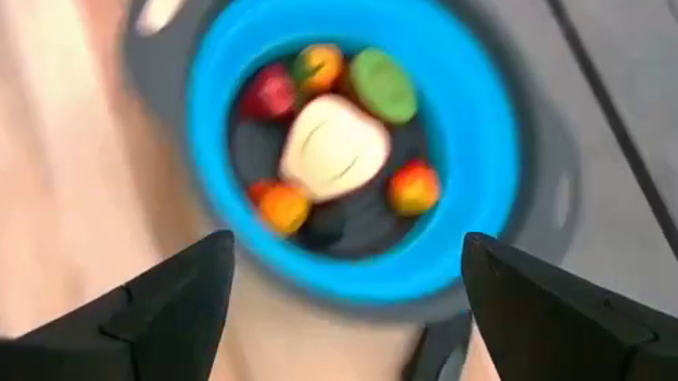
Need depth of the spot at pixel (427,189) from the camera. [inches] 10.7in
How far does the camera sit from the bowl at (471,211) (inches)? 10.4in
So how far away from us is the spot at pixel (75,329) in this picture (inches)? 2.3in
Give me the range from the camera to the spot at pixel (399,307). [inches] 8.1in
How far away from the viewer does the spot at pixel (537,158) sit (inches)? 9.7in
Checking: how far is the spot at pixel (18,275) from my camera right now (inches)? 10.1in
